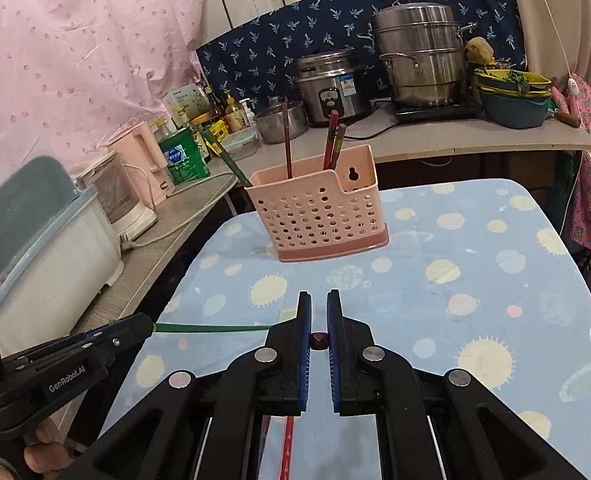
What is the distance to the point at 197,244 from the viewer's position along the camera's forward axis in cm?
63.5

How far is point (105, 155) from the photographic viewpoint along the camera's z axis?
0.557 meters

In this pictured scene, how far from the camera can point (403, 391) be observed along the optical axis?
60 mm

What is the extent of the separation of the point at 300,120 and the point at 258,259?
0.618 m

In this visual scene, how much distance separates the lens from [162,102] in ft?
3.294

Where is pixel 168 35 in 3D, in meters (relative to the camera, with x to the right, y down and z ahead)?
(-0.565, -0.850, 0.845)

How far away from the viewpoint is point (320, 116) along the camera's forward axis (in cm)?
88.8

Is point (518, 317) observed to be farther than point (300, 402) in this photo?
Yes

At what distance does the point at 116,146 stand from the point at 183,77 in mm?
642

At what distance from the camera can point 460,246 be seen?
354 millimetres

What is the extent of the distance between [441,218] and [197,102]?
1.175m

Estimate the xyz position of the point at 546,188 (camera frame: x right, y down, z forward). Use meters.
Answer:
(0.785, -0.158, 0.595)

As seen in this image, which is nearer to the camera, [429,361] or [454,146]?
[429,361]

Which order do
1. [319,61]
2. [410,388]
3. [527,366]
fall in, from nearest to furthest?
[410,388]
[527,366]
[319,61]

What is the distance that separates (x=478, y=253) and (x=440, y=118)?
0.554 meters

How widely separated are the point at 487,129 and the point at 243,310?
73.3 cm

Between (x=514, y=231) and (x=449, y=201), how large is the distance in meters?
0.139

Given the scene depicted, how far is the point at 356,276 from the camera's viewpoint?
38.7 cm

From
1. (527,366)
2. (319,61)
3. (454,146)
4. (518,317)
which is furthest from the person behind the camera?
(319,61)

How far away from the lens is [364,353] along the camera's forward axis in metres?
0.078

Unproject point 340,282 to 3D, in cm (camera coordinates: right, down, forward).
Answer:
(6.4, 6.1, 39.0)

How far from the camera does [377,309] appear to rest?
329 millimetres

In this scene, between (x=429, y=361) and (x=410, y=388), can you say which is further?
(x=429, y=361)
